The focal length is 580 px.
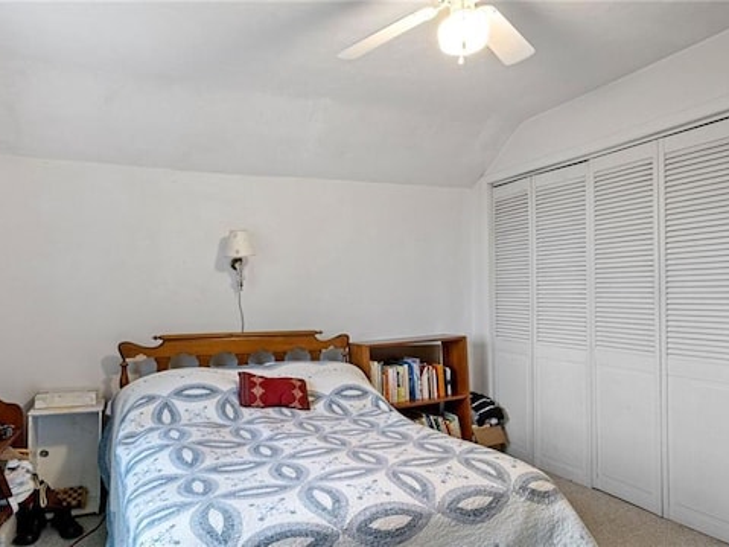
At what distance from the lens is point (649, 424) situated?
3182 mm

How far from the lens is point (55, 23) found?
2.35 m

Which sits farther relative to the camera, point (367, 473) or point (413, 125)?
point (413, 125)

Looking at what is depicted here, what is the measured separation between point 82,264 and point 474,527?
263cm

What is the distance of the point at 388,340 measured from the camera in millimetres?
4034

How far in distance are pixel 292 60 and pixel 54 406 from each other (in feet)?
7.13

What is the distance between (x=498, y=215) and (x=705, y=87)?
5.39 ft

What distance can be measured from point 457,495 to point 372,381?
1.80m

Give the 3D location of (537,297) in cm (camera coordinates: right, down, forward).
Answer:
(116, 16, 391)

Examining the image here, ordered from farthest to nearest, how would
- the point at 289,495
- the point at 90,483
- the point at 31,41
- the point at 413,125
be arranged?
the point at 413,125, the point at 90,483, the point at 31,41, the point at 289,495

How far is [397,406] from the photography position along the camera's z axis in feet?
12.4

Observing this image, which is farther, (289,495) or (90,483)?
(90,483)

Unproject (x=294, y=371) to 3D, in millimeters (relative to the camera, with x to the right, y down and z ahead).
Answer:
(-417, 578, 3407)

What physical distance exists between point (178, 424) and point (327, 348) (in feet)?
4.14

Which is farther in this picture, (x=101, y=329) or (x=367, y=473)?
(x=101, y=329)

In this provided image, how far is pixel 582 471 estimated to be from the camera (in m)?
3.59

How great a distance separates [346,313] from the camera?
408 centimetres

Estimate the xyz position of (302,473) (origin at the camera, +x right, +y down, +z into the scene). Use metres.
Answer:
(-0.23, 0.73, 2.11)

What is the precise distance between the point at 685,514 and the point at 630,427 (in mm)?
482

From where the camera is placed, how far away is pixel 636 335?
326 centimetres

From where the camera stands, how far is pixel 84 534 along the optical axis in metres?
2.86

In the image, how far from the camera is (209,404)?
9.80 ft

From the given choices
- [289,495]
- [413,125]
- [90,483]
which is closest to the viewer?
[289,495]
